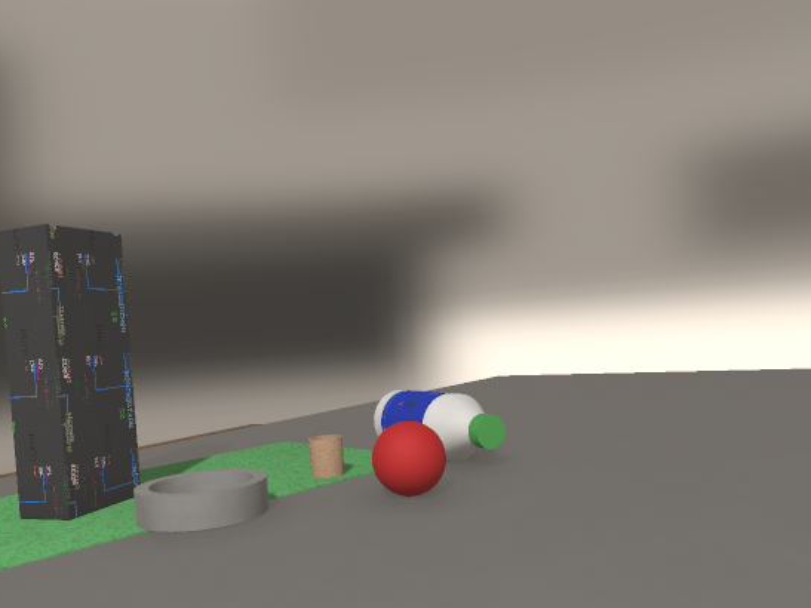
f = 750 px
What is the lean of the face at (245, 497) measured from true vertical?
About 0°

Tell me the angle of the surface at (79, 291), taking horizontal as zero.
About 90°

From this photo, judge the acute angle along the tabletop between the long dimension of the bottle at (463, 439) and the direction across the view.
About 59°

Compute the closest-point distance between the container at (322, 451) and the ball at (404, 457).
About 0.079 meters

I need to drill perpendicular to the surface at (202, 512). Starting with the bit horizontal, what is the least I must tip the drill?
About 0°

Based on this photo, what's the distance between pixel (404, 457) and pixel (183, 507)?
About 0.158 meters

